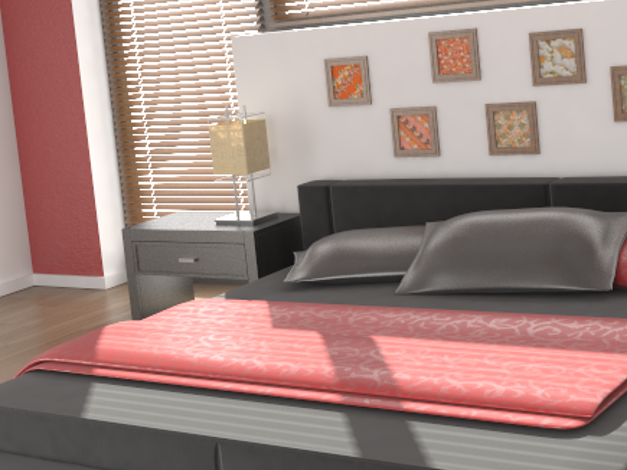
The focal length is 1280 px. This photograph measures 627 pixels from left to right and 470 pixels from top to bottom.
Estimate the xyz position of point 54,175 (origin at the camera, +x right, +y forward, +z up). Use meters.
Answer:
(-1.32, 6.44, 0.30)

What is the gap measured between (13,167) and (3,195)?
16 centimetres

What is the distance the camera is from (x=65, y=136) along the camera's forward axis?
6340 millimetres

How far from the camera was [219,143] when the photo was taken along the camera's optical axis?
5355 mm

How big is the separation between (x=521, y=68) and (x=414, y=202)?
650 millimetres

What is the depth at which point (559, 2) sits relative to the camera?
511 cm

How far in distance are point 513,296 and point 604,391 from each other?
1.18 meters

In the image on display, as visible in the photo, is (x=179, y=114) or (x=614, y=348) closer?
(x=614, y=348)

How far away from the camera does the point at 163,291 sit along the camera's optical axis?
5725 millimetres

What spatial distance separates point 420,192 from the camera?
5.04m

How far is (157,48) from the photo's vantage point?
20.4 ft

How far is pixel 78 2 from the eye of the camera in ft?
20.3

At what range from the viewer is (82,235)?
6.41 metres

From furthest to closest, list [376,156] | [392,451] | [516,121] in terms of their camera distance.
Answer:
[376,156] > [516,121] > [392,451]

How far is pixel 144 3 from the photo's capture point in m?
6.13

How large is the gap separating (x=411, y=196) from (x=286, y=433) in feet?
7.03

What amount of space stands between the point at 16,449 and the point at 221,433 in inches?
26.8

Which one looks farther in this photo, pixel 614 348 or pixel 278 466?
pixel 614 348

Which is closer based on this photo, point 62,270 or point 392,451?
point 392,451

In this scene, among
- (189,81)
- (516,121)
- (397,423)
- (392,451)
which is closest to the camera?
(392,451)

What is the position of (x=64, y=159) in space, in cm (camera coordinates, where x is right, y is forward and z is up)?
(-126, 638, 38)

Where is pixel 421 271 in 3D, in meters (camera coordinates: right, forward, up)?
(0.36, 4.37, -0.12)

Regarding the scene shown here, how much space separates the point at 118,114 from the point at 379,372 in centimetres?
344
